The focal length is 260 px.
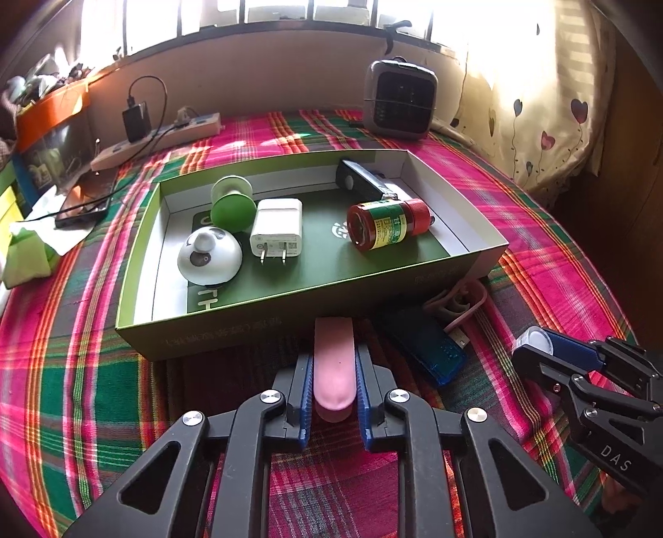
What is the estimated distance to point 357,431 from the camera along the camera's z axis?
103 millimetres

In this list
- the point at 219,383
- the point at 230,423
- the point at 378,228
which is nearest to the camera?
the point at 230,423

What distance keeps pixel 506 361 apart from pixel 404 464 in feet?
0.389

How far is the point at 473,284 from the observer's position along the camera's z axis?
14.5 centimetres

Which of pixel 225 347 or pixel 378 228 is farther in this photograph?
pixel 378 228

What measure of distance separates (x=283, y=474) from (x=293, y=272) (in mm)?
115

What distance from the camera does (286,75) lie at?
0.397 metres

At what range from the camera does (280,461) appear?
92mm

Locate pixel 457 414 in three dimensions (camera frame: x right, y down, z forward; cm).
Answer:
(4.3, 4.6, 7.1)

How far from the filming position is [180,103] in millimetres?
374

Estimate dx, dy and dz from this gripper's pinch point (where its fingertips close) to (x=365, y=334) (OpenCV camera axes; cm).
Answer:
(1.9, -0.6, 0.6)

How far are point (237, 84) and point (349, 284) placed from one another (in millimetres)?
532

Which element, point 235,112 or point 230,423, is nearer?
point 230,423

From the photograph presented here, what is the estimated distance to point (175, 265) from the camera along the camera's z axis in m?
0.154

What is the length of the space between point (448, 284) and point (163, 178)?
0.996ft

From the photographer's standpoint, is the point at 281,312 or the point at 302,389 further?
the point at 281,312

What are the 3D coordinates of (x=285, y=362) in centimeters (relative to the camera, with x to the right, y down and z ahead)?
(-2.3, 4.1, 12.3)

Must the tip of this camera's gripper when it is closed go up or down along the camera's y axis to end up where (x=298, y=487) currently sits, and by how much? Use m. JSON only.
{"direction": "down", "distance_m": 0.055}

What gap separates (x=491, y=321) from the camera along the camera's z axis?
147mm

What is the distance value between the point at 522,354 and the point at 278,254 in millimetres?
166

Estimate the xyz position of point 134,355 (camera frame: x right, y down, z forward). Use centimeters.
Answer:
(-11.5, 4.3, 11.2)

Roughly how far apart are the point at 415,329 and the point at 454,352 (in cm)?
2.5

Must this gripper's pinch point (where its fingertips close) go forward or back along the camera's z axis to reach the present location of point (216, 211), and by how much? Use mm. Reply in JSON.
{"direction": "forward", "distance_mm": 27}

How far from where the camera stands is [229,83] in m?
0.379

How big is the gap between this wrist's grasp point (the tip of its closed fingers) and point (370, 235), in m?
0.072

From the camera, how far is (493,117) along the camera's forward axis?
0.417 meters

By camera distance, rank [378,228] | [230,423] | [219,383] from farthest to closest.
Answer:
1. [378,228]
2. [219,383]
3. [230,423]
